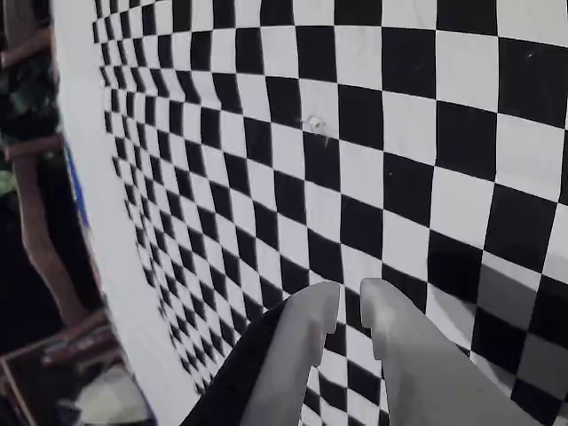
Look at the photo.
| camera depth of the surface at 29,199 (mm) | 717 |
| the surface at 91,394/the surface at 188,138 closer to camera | surface at 188,138 |
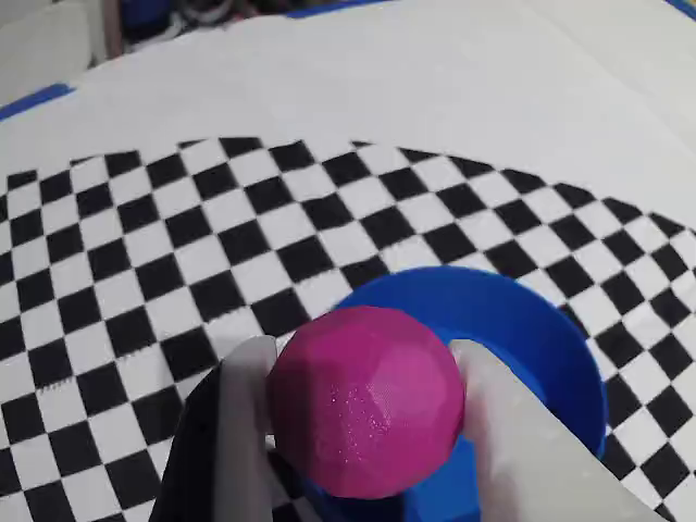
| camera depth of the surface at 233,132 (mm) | 294 |
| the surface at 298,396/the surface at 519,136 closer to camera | surface at 298,396 |
